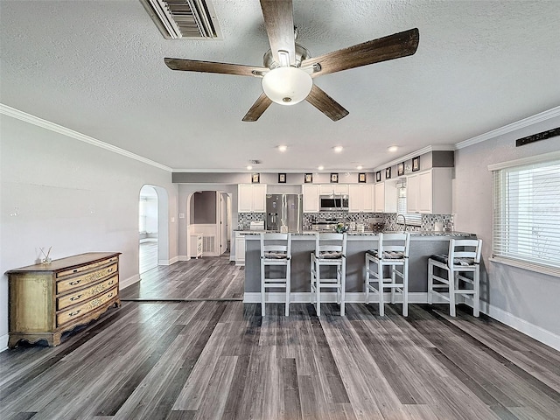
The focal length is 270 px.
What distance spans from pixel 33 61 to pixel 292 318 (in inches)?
139

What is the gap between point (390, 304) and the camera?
4.07 m

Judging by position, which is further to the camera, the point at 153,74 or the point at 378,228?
the point at 378,228

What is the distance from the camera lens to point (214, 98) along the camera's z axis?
248cm

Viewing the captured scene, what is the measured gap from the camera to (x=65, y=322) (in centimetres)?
293

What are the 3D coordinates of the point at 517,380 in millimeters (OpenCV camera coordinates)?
(1995, 1429, 2275)

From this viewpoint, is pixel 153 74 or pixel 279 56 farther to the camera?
pixel 153 74

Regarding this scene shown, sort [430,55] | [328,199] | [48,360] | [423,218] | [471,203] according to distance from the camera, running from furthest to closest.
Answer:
[328,199] → [423,218] → [471,203] → [48,360] → [430,55]

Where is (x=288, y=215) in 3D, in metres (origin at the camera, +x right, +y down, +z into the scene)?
(0.21, 0.15, 6.95)

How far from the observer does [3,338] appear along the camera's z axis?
2752mm

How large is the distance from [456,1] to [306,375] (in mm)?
2727

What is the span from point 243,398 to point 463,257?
334 cm

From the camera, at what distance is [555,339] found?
281 cm

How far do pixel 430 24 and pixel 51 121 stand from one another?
387 cm

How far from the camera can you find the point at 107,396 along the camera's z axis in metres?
2.09

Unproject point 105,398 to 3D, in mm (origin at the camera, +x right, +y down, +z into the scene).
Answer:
(-1332, 1439, 2068)

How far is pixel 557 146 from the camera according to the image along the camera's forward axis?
2.78 m

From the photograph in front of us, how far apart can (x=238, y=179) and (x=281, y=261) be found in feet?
12.3

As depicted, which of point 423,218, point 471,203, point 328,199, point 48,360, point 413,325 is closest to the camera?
point 48,360

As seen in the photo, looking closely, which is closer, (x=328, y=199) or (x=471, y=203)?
(x=471, y=203)

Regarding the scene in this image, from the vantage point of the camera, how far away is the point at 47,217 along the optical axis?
3.22 meters

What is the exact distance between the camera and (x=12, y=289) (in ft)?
9.12

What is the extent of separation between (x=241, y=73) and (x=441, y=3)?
1.08 meters
